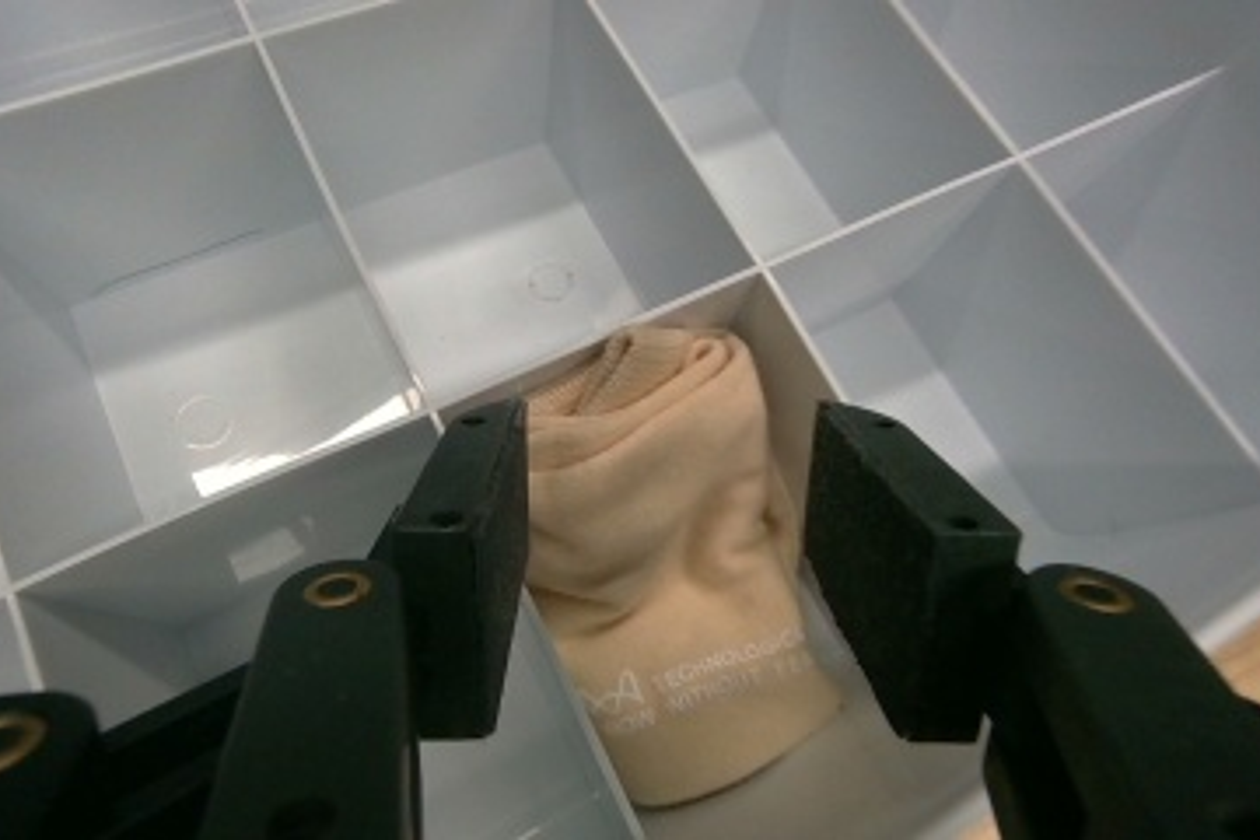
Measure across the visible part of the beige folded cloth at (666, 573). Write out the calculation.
Actual span ≈ 7.9 cm
Endpoints: (610, 342), (720, 790)
Span in pixels = sqrt((720 - 610)^2 + (790 - 342)^2) = 461 px
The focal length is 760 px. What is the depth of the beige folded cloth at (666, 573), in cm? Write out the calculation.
Depth = focal length * actual span / span in pixels = 760 * 7.9 / 461 = 13.0 cm
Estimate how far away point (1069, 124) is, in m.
0.20
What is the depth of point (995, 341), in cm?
17.2
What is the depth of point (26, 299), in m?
0.15
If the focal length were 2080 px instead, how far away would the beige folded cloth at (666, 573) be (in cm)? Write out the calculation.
Depth = focal length * actual span / span in pixels = 2080 * 7.9 / 461 = 35.6 cm
